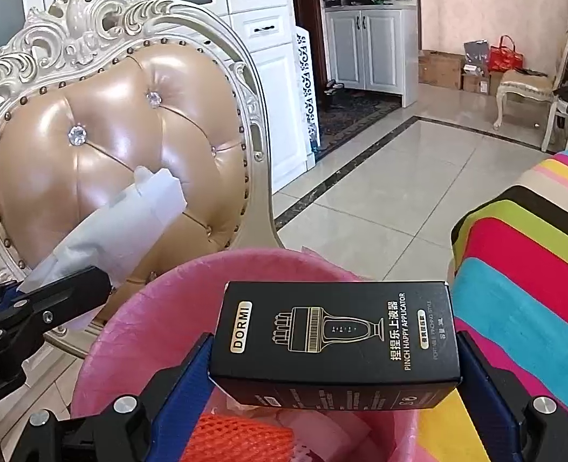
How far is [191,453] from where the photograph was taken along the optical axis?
0.207m

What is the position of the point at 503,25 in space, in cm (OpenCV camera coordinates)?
(228.1, -234.6, 254.8)

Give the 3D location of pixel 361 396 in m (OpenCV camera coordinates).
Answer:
(0.024, 0.054, 0.097)

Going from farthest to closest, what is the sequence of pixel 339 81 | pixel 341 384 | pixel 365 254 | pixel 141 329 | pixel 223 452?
pixel 339 81 → pixel 365 254 → pixel 141 329 → pixel 223 452 → pixel 341 384

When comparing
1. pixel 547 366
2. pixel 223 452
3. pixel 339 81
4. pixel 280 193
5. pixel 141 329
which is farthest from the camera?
pixel 339 81

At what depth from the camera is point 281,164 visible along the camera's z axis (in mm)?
1852

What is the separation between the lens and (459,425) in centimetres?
15.1

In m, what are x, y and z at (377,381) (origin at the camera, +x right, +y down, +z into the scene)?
(0.027, 0.045, 0.090)

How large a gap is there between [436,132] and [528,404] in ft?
8.536

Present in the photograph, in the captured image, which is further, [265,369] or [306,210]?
[306,210]

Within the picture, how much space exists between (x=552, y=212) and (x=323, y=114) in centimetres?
266.1

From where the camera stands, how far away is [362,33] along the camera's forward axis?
260.3cm

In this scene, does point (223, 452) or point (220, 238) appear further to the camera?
point (220, 238)

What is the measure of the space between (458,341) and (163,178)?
0.141 m

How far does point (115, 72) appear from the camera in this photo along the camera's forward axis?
14.91 inches

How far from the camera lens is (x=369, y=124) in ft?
8.254

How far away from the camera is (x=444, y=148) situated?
2047 mm

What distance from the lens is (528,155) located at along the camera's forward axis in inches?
72.77

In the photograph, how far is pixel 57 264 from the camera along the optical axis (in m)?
0.129

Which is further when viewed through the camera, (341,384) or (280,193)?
(280,193)

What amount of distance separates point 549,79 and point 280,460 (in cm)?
307.6

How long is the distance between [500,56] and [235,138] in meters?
3.598

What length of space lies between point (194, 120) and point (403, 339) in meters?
0.441
